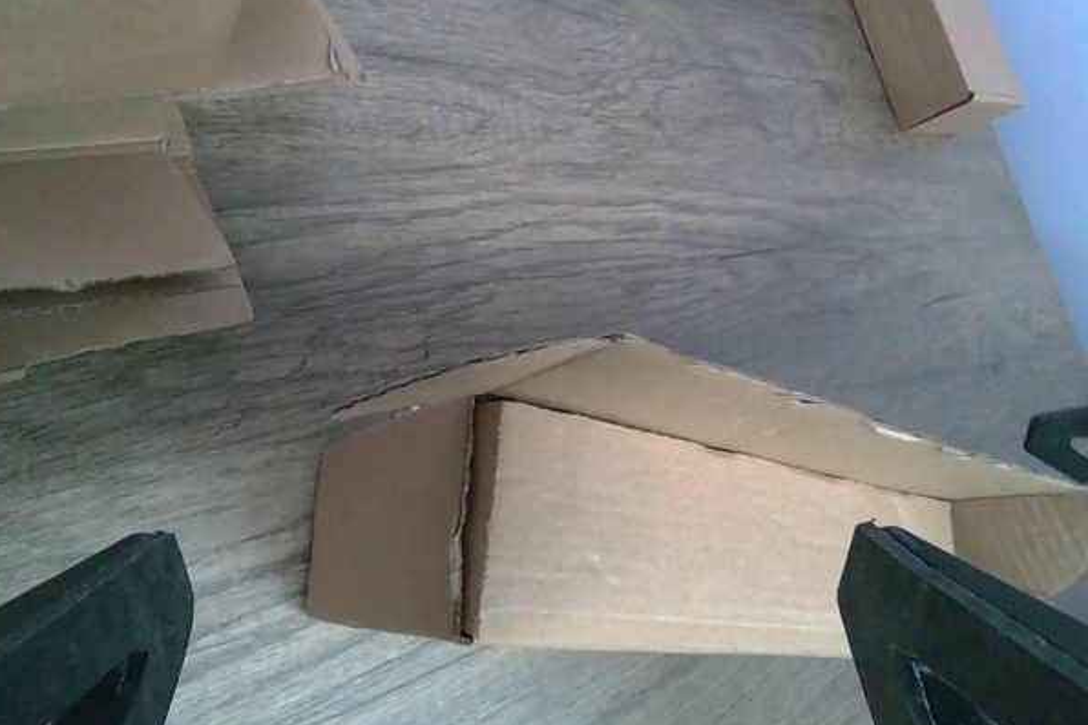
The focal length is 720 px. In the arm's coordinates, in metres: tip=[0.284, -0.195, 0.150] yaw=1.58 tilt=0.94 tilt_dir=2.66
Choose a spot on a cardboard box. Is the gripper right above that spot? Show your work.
Cardboard box: at (616, 493)
Where the gripper would land: (253, 580)
Error right in the picture: about 0.053 m
Error up in the picture: about 0.018 m
Picture right, in the arm's axes = (cos(yaw), sin(yaw)) = (cos(1.58), sin(1.58)) = (-0.009, 1.000)
Picture up, in the arm's axes = (-sin(yaw), cos(yaw)) = (-1.000, -0.009)
Move = error right * picture right + error up * picture up = 0.053 * (-0.009, 1.000) + 0.018 * (-1.000, -0.009) = (-0.018, 0.053) m
New position = tip + move = (0.284, -0.195) + (-0.018, 0.053) = (0.266, -0.142) m
Distance to move = sqrt((-0.018)^2 + 0.053^2) = 0.056 m
Lined up (within 0.02 m)? 0.056 >= 0.02, so no
